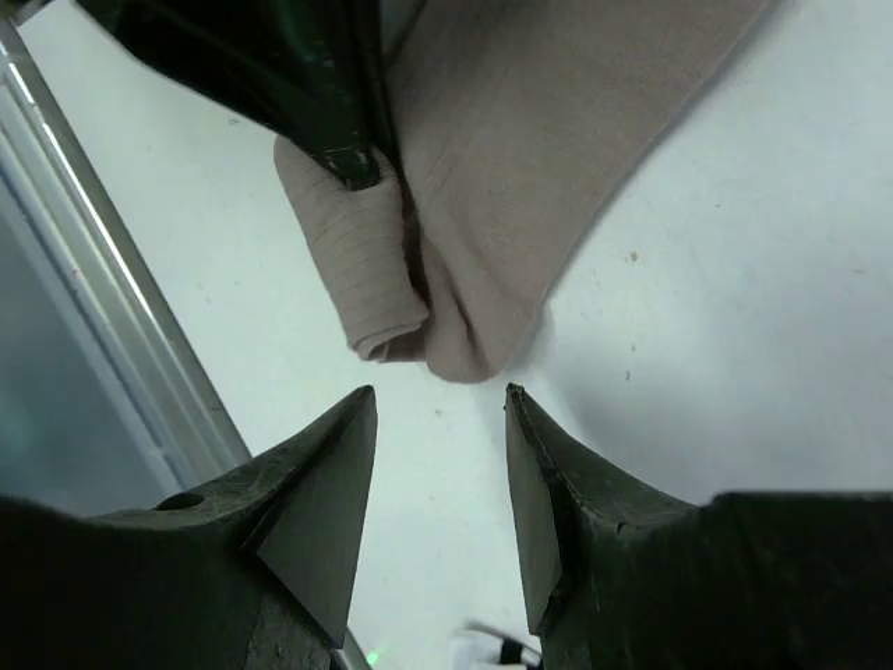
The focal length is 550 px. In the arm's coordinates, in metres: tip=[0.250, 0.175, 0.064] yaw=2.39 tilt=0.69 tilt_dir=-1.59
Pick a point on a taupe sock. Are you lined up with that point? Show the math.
Taupe sock: pixel (532, 103)
Where the gripper would land if lowered straight down: (511, 340)
Offset right in the image ≈ 0.001 m
Offset up in the image ≈ 0.075 m
Image right, in the arm's axes = (cos(yaw), sin(yaw)) = (cos(2.39), sin(2.39)) = (-0.731, 0.683)
Image up, in the arm's axes = (-sin(yaw), cos(yaw)) = (-0.683, -0.731)
Move = offset right × image right + offset up × image up = 0.001 × (-0.731, 0.683) + 0.075 × (-0.683, -0.731) = (-0.052, -0.054) m
New position = tip + move = (0.250, 0.175) + (-0.052, -0.054) = (0.198, 0.121) m
Length of the move = √((-0.052)² + (-0.054)²) = 0.075 m
Lined up (within 0.02 m)? 0.075 ≥ 0.02, so no
